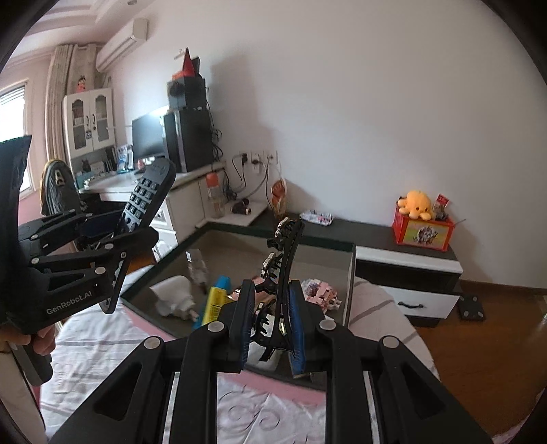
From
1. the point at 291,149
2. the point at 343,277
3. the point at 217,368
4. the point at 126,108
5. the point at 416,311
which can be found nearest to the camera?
the point at 217,368

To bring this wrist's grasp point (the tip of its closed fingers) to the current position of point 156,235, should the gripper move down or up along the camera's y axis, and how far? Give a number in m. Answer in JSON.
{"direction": "up", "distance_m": 0.035}

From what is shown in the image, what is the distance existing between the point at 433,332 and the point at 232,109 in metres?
1.823

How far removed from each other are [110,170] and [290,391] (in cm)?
259.2

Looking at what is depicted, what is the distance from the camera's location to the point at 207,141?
3.892 ft

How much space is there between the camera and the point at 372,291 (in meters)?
0.290

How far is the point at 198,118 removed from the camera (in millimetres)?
1061

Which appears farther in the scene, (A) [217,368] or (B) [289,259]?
(B) [289,259]

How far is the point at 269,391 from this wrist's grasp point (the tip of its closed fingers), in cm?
12.6

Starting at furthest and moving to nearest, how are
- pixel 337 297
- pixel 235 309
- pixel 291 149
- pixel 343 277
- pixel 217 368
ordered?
1. pixel 291 149
2. pixel 343 277
3. pixel 337 297
4. pixel 235 309
5. pixel 217 368

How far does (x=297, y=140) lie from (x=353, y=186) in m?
0.414

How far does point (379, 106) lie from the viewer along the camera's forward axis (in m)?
0.850

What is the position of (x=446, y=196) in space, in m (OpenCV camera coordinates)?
(1.035, -0.217, 0.895)

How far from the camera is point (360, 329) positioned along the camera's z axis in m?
0.233

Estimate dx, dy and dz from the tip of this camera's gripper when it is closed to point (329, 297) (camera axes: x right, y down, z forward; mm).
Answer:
(79, 48, 133)

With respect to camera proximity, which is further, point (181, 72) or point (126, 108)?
point (126, 108)

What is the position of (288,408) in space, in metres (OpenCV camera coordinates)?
(0.019, 0.173, 0.155)

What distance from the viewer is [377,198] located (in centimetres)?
108.9

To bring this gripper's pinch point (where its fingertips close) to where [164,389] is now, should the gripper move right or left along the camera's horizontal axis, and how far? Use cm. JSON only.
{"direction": "left", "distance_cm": 3.7}

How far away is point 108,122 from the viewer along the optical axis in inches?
60.73

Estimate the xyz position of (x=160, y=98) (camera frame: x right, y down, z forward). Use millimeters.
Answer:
(-888, -1107, 1295)

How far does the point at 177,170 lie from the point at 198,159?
0.147 m

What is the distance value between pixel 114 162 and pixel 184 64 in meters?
1.540

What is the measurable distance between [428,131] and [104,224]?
131.5 centimetres

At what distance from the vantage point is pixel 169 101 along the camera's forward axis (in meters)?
0.950

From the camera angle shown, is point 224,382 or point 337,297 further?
point 337,297

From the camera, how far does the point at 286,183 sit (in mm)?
1261
